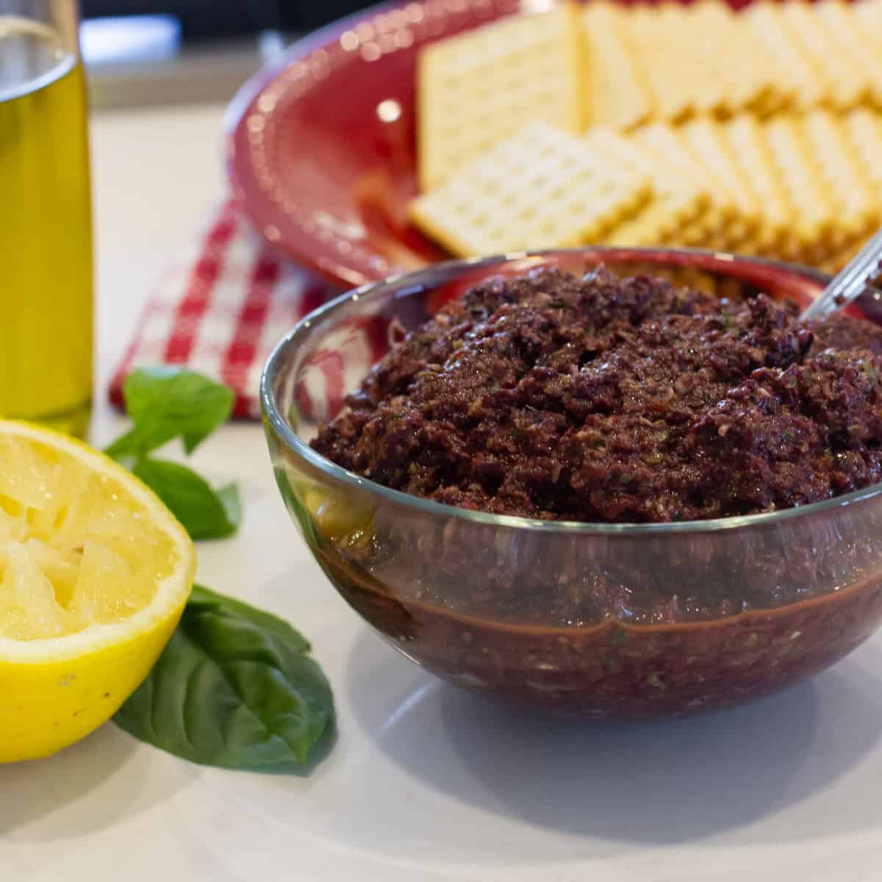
More than 6cm wide: is that true of the basil leaf at (232, 691)? (Y/N)
N.
How far do you reckon the cracker at (529, 197) is from the red and white checkered cloth at (222, 309) in centimeters? Leave out the unit.
8.6
